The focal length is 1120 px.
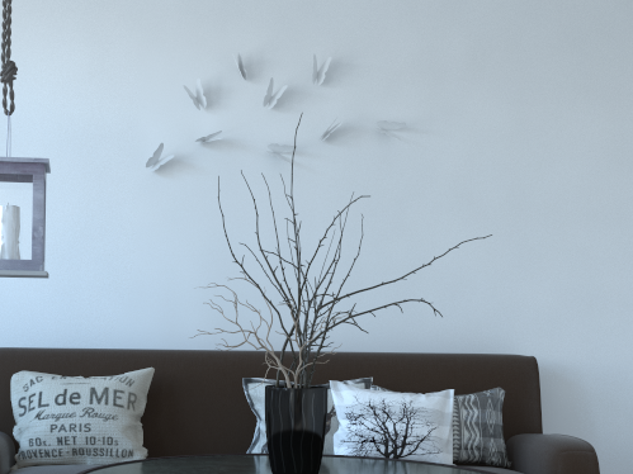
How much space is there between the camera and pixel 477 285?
4598 mm

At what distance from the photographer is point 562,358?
4634 mm

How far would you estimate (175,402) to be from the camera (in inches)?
162

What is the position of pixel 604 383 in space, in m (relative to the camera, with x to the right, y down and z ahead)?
(1.17, 0.60, 4.65)

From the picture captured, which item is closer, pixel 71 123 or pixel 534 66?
pixel 71 123

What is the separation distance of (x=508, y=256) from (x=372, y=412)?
105 centimetres

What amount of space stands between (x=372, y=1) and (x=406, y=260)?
1.05 m

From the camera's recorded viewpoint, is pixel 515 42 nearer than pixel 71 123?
No

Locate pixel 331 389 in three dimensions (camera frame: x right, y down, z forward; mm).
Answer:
(54, 544, 3990)

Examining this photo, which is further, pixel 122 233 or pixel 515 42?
pixel 515 42

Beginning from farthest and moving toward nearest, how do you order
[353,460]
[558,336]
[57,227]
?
[558,336] > [57,227] > [353,460]

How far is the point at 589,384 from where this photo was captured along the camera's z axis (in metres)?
4.64

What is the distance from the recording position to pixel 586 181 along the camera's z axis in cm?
470

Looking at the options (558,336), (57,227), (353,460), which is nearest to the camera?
(353,460)

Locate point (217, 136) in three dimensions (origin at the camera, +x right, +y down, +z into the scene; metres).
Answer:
(-0.39, -0.40, 4.48)

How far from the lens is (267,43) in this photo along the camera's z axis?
453cm

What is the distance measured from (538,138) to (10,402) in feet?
7.69

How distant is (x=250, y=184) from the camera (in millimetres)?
4483

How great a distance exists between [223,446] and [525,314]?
4.52ft

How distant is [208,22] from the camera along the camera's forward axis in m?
4.50

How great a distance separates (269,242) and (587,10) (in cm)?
162

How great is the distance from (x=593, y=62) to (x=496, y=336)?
1190 mm

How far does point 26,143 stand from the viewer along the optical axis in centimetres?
436
